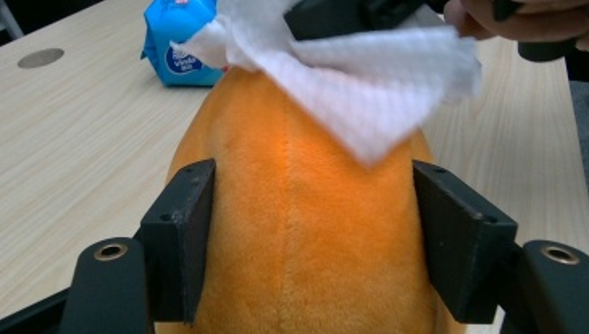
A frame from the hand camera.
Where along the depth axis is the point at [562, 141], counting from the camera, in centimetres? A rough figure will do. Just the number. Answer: 25
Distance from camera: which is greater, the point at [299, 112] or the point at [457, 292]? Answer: point at [299, 112]
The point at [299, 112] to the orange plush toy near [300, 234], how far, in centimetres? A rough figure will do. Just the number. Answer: 3
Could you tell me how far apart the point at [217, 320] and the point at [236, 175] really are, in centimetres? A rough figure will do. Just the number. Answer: 3
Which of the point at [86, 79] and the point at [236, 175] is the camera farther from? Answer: point at [86, 79]
